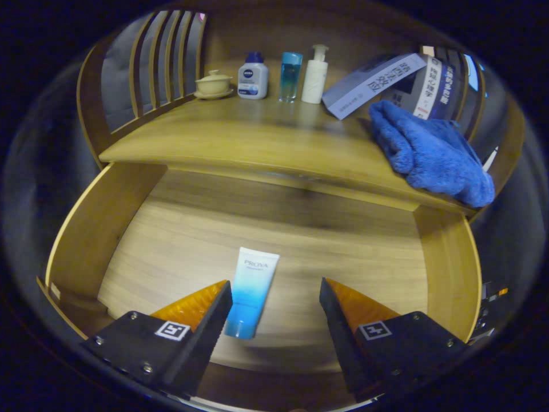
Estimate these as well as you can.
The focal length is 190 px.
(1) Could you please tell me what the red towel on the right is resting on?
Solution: The towel is blue; it's on the wooden shelf.
(2) From this vantage point, how far off is pixel (262,159)?
Solution: around 16.9 cm
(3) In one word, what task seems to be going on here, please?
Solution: Tidying
(4) Depth reading at the white pump bottle at (315,75)?
Solution: around 29.0 cm
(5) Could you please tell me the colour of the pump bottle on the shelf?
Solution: The pump bottle is white.
(6) Can you tell me whether pixel (417,198) or the blue towel at (428,154) is closer to the camera?
Solution: the blue towel at (428,154)
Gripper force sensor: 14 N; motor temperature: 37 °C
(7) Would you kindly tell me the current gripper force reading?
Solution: 14 N
